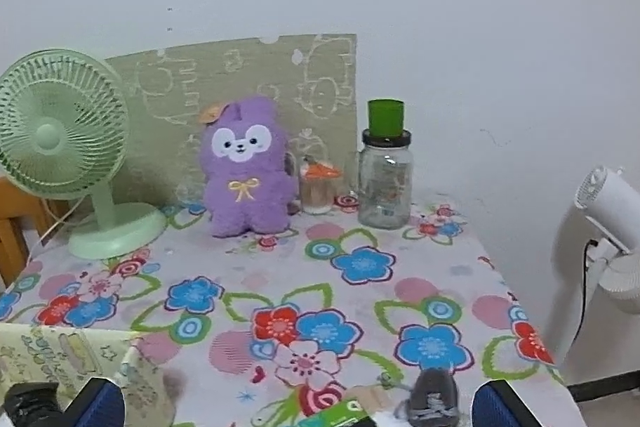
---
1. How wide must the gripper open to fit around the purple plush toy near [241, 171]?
5 inches
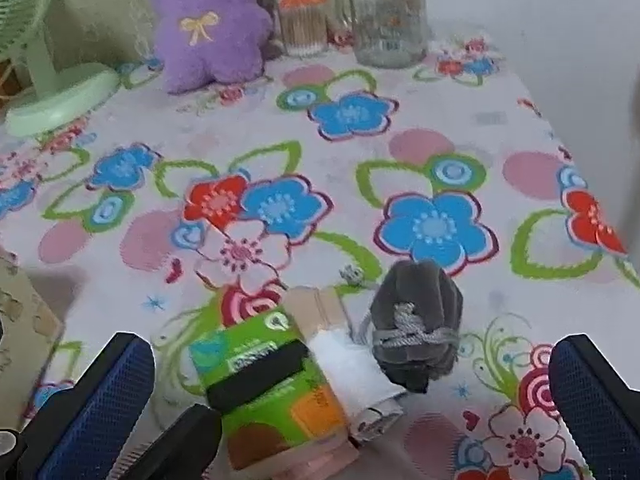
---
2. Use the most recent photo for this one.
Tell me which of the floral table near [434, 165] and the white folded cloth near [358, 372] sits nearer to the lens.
the white folded cloth
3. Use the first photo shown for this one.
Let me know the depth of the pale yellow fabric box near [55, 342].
13 inches
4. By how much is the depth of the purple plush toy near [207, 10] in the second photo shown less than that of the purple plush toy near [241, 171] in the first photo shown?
5 inches
